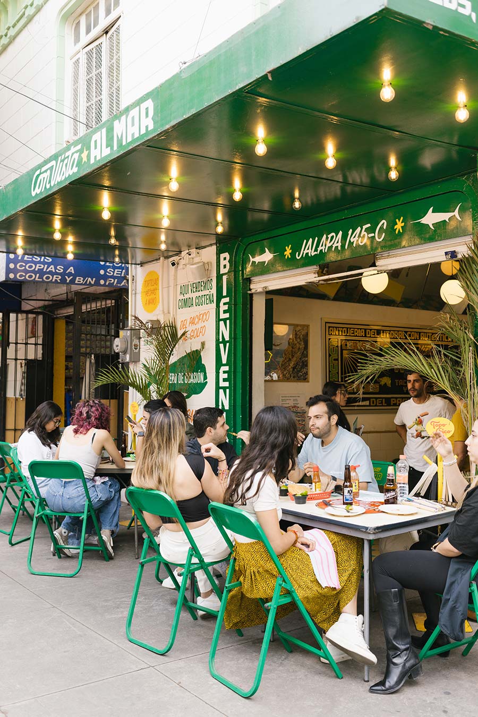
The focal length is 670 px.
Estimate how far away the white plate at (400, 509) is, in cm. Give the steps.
Endpoints: (378, 508), (418, 510)
Physical size ~ 22.7 cm
Size in the image = sqrt((418 - 378)**2 + (510 - 508)**2) = 40 px
Distance from the camera = focal length * physical size / size in the image = 670 * 22.7 / 40 = 380.2 cm
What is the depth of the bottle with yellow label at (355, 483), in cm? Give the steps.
Endpoints: (353, 465), (357, 499)
Physical size ~ 22.5 cm
Size in the image = sqrt((357 - 353)**2 + (499 - 465)**2) = 34 px
Distance from the camera = focal length * physical size / size in the image = 670 * 22.5 / 34 = 443.4 cm
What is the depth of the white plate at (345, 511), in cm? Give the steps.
Endpoints: (325, 511), (365, 511)
Physical size ~ 23.0 cm
Size in the image = 365 - 325 = 40 px
Distance from the camera = focal length * physical size / size in the image = 670 * 23.0 / 40 = 385.2 cm
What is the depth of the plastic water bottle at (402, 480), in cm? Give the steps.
Endpoints: (402, 454), (402, 498)
Physical size ~ 28.9 cm
Size in the image = 498 - 454 = 44 px
Distance from the camera = focal length * physical size / size in the image = 670 * 28.9 / 44 = 440.1 cm
